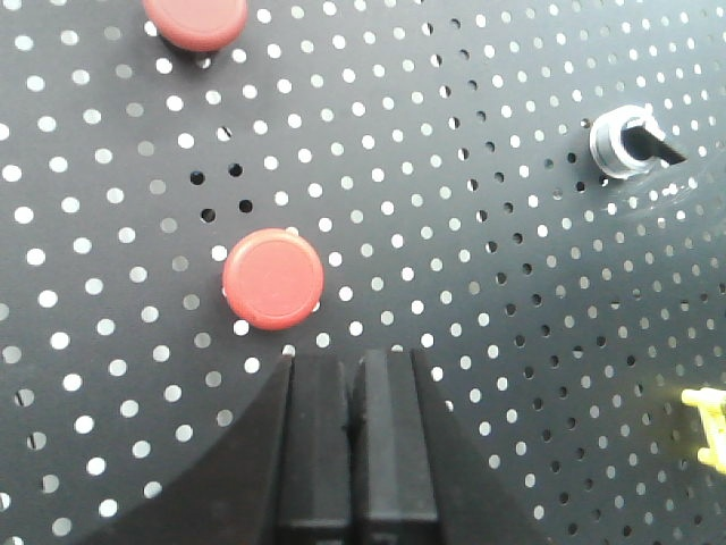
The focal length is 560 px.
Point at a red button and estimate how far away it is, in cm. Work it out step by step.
Location: (273, 278)
Edge pixels: (221, 279), (323, 279)
Size in pixels = 323 - 221 = 102 px
Actual size ~ 3.9 cm
Depth = focal length * actual size / size in pixels = 560 * 3.9 / 102 = 21.4 cm
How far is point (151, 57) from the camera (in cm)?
23.2
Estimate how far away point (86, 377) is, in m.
0.212
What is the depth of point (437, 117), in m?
0.276
